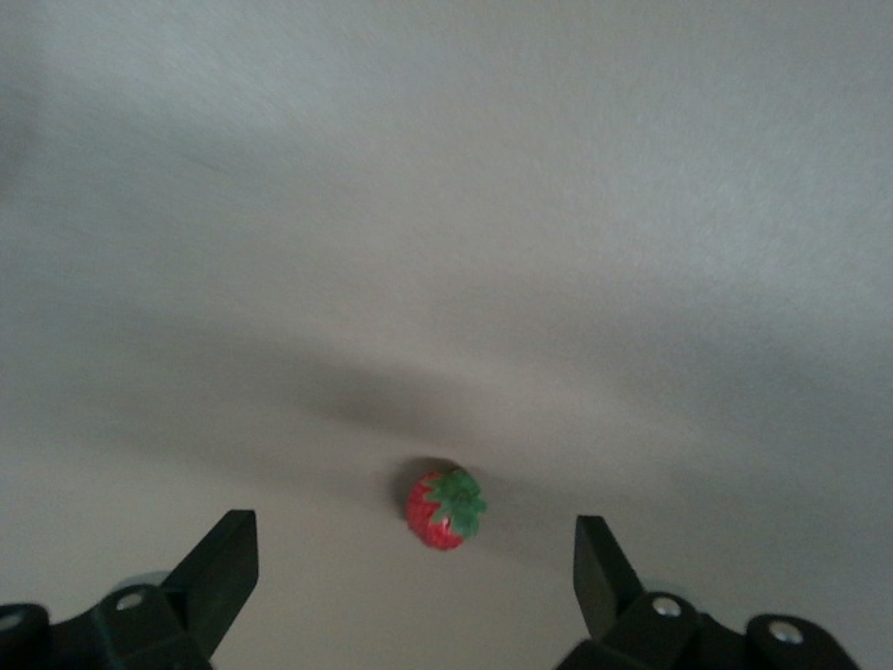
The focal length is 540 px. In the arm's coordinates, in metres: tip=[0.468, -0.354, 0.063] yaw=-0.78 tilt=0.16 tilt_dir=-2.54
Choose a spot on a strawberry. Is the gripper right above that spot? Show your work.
Strawberry: pixel (444, 503)
Spot straight below the gripper: (430, 449)
Gap right in the picture ≈ 0.006 m
Gap up in the picture ≈ -0.017 m
Picture right, in the arm's axes = (cos(yaw), sin(yaw)) = (cos(-0.78), sin(-0.78)) = (0.711, -0.703)
Picture up, in the arm's axes = (-sin(yaw), cos(yaw)) = (0.703, 0.711)
Move = gap right · picture right + gap up · picture up = 0.006 · (0.711, -0.703) + (-0.017) · (0.703, 0.711) = (-0.008, -0.016) m
Goal = tip + move = (0.468, -0.354) + (-0.008, -0.016) = (0.460, -0.370) m
Distance to move = √((-0.008)² + (-0.016)²) = 0.018 m
Lined up (within 0.02 m)? 0.018 < 0.02, so yes
